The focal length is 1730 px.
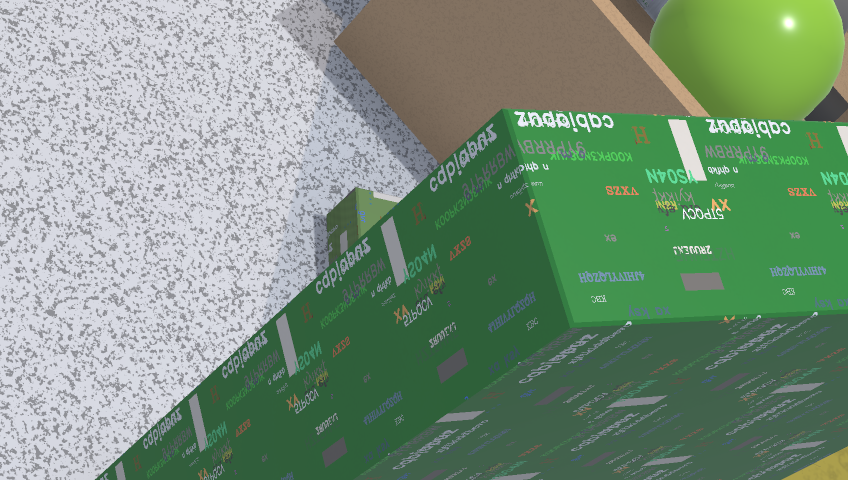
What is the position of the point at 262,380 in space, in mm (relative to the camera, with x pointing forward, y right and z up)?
(466, -43, -38)

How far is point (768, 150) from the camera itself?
41.7cm

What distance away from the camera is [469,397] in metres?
0.39

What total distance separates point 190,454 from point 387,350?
110 mm

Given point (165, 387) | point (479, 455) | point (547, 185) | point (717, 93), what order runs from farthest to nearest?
point (717, 93), point (165, 387), point (479, 455), point (547, 185)

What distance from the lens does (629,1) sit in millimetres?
848

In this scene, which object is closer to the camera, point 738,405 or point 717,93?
point 738,405

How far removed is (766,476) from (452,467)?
165 mm

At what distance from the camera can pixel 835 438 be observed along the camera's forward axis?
1.778ft

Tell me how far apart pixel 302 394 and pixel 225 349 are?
0.20 metres

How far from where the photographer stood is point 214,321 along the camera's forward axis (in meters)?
0.65

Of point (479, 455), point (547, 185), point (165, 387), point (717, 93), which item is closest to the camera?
point (547, 185)

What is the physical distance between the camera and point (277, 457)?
0.46 metres

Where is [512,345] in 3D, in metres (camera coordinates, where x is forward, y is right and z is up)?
(0.375, 0.019, -0.023)

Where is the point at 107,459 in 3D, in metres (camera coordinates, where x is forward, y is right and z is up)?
(0.598, -0.109, -0.076)

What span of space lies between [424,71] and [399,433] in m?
0.33

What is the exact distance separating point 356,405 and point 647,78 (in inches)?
10.52

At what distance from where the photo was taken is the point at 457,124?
0.72m

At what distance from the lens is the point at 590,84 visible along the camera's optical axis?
0.67m

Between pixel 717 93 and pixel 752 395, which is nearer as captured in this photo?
pixel 752 395

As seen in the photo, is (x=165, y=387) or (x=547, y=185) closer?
(x=547, y=185)

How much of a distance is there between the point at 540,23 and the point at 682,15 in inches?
2.44

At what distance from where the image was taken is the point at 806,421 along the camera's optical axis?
1.663ft
